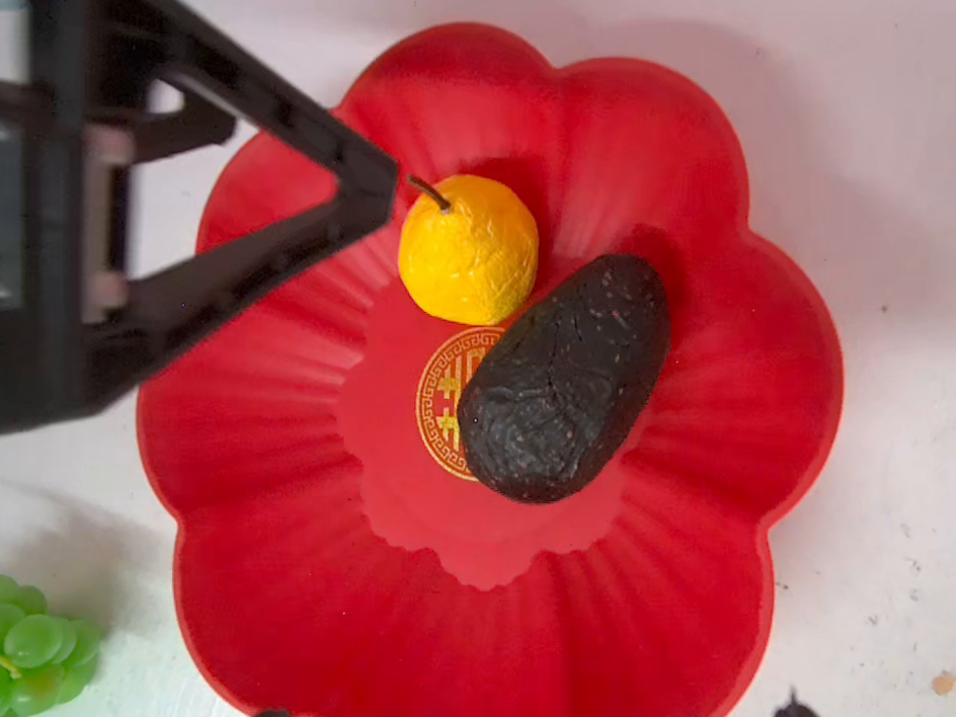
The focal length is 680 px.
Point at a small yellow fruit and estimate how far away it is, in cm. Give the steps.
Location: (465, 247)
Edges: (457, 322), (481, 178)
Size in the image = sqrt((481 - 457)^2 + (322 - 178)^2) = 146 px
Physical size: about 5.0 cm
Distance = focal length * physical size / size in the image = 680 * 5.0 / 146 = 23.3 cm
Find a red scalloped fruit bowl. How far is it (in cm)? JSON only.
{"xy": [479, 635], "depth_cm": 26.1}
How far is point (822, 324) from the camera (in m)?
0.204
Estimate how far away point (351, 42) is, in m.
0.330
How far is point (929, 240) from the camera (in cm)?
24.6
